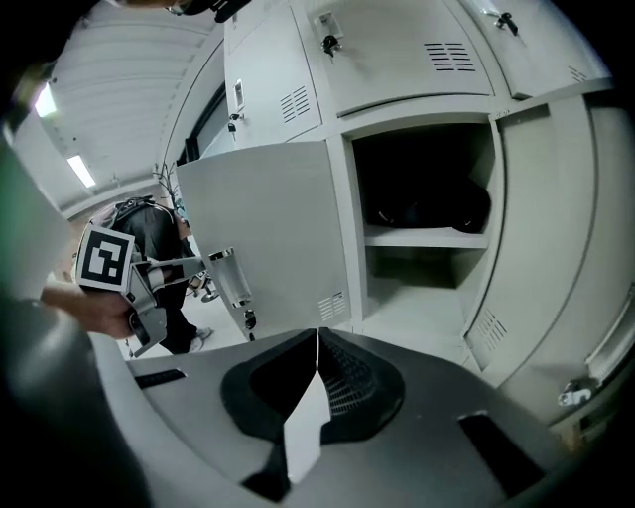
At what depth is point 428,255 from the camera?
0.55 meters

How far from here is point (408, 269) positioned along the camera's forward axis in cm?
53.5

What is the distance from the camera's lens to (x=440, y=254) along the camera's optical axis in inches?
20.45

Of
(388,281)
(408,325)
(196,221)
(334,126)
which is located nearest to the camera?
(196,221)

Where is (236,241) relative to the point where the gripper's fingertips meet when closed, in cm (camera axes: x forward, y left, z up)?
(11.2, 12.2, 7.6)

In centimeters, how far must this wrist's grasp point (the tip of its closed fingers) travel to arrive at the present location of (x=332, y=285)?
22.5

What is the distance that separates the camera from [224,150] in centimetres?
144.3

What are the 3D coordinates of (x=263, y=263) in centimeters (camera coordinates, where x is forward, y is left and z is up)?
(24.7, 9.4, -1.2)

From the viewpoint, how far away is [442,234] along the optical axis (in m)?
0.27

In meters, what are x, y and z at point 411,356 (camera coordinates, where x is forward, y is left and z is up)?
(0.060, -0.046, -0.051)

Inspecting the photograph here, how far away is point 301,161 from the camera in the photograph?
229 mm

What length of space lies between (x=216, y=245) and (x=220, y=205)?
0.06 metres

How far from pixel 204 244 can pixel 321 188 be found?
21.8 cm

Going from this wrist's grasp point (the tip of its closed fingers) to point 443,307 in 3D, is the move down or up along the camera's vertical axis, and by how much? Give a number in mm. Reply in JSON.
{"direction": "down", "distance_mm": 87}

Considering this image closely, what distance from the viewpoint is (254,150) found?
0.19 metres

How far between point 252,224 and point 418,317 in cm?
42.9

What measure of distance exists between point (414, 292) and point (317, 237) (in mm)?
360

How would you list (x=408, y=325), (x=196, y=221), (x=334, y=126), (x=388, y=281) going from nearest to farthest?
1. (x=196, y=221)
2. (x=334, y=126)
3. (x=408, y=325)
4. (x=388, y=281)

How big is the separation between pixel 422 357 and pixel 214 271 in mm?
268

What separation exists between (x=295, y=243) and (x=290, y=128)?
0.793 feet

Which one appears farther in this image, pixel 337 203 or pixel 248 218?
pixel 337 203

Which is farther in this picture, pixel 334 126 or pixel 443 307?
pixel 443 307

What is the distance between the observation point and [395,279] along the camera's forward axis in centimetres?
49.9

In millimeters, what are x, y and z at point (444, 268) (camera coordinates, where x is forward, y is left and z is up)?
(471, -480, -46)

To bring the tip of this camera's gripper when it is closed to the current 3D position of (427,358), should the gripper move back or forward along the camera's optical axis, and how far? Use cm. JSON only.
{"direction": "back", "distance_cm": 5.1}

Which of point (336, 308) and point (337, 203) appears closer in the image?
point (337, 203)

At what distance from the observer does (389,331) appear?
320mm
